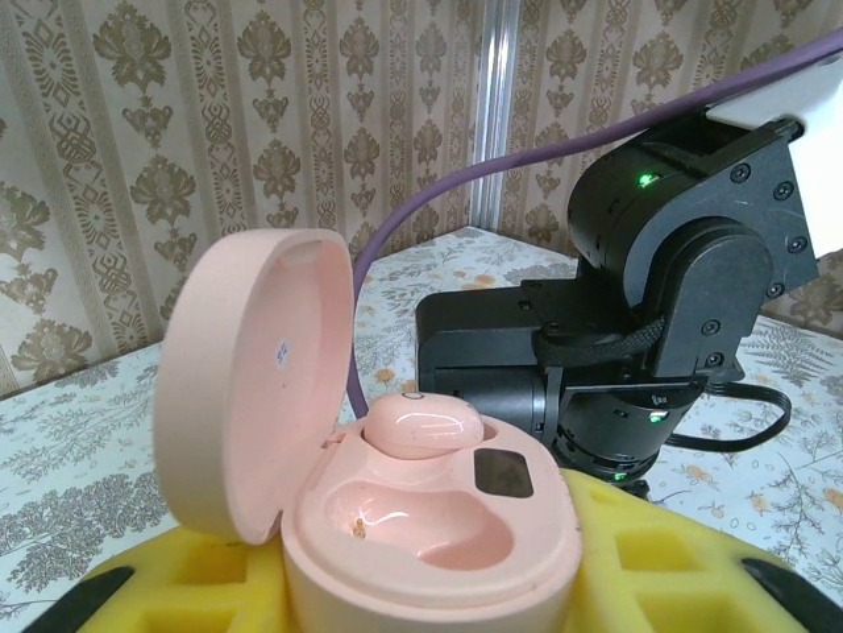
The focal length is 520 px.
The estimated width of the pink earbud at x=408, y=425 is 11 mm.
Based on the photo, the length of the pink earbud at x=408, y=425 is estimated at 20 mm.
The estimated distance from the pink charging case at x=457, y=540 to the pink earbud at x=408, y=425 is 22 mm.
